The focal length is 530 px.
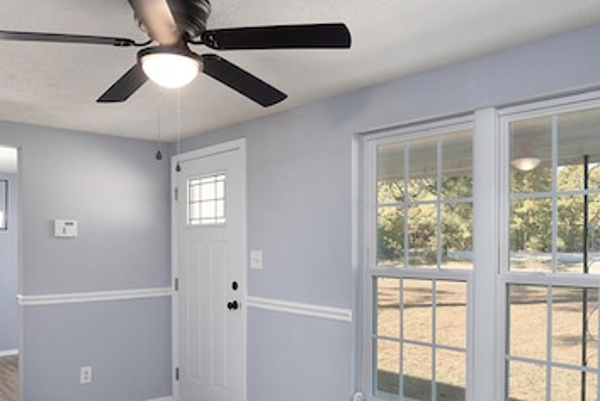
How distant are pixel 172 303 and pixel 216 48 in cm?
330

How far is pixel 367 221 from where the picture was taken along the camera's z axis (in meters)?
3.19

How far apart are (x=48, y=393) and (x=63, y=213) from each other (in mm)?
1405

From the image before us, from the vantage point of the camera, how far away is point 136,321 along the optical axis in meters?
4.56

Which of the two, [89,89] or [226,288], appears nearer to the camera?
[89,89]

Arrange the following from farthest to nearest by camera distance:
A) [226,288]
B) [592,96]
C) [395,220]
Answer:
1. [226,288]
2. [395,220]
3. [592,96]

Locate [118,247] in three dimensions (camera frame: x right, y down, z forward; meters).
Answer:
(-1.53, 0.41, 4.51)

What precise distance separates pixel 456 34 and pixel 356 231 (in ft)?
4.10

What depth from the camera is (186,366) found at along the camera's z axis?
456 centimetres

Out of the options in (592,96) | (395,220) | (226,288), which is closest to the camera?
(592,96)

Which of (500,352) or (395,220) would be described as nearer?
(500,352)

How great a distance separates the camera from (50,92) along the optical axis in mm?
3308

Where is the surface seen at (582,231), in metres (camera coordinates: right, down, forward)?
(1.25, 0.15, 2.34)

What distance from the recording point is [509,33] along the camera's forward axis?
238 centimetres

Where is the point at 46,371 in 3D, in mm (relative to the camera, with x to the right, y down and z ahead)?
(-1957, 1329, 4041)

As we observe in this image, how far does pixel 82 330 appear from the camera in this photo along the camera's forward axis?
14.0ft

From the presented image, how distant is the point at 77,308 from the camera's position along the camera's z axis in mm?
4254

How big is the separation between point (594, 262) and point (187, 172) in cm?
331

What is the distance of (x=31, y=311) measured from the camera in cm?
402

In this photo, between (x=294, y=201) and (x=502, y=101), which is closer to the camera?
(x=502, y=101)

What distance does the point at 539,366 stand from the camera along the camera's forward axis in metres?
2.41

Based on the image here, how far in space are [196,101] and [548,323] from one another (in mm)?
2425

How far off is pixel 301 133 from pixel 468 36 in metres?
1.39
